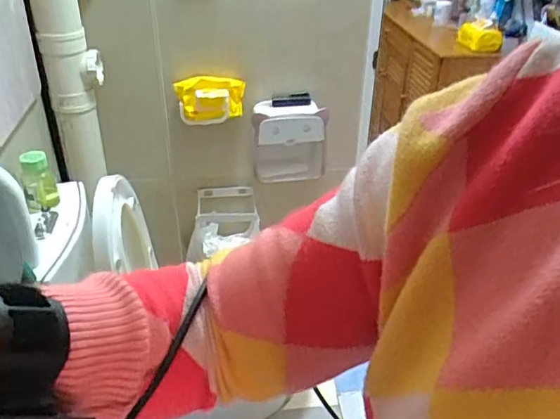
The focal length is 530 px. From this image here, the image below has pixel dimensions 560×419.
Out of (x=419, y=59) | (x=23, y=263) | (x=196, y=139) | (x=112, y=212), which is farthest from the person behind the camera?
(x=419, y=59)

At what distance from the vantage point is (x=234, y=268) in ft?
1.12

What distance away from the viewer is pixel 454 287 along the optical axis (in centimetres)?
23.7

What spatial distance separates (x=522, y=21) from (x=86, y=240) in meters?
1.69

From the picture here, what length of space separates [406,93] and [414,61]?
0.465ft

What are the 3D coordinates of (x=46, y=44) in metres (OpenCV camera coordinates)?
(-0.557, -0.393, 1.261)

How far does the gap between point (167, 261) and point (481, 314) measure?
64.84 inches

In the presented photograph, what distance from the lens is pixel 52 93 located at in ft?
4.32

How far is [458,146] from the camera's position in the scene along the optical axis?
0.793 feet

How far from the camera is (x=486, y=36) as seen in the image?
2029 millimetres

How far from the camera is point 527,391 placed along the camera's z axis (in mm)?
201

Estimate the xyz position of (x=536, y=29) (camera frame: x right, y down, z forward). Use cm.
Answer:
(81.5, -57.3, 168.3)

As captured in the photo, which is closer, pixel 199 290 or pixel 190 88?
pixel 199 290

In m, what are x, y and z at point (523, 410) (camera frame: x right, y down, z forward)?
(0.092, 0.076, 0.201)

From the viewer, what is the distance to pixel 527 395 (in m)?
0.20

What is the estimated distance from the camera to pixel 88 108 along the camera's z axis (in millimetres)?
1350

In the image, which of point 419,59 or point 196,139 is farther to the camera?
point 419,59

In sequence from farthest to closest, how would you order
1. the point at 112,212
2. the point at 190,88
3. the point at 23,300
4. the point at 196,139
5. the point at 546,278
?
the point at 196,139 > the point at 190,88 > the point at 112,212 > the point at 23,300 > the point at 546,278

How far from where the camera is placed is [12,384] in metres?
0.24

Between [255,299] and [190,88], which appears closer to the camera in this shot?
[255,299]

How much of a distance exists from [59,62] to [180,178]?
1.574 ft

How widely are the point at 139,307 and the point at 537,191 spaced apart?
0.21m

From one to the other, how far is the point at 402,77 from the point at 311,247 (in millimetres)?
2162
